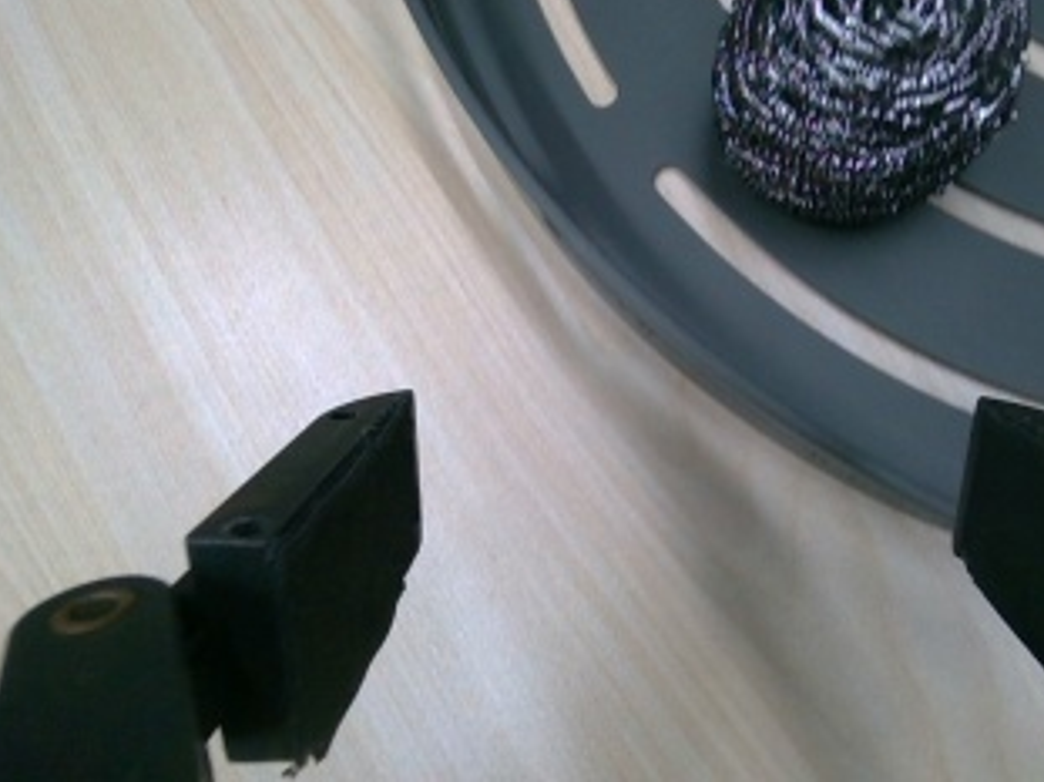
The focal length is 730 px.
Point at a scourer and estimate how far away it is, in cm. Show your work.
Position in the image: (871, 88)
Edge pixels: (716, 100), (1015, 100)
Apparent size = 1015 - 716 = 299 px
Actual size ~ 5.7 cm
Distance = focal length * actual size / apparent size = 730 * 5.7 / 299 = 13.9 cm
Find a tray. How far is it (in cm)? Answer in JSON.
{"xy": [985, 313], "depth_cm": 16.5}
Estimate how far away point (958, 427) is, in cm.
16.3
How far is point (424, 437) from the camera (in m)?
0.173
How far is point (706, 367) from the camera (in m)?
0.163
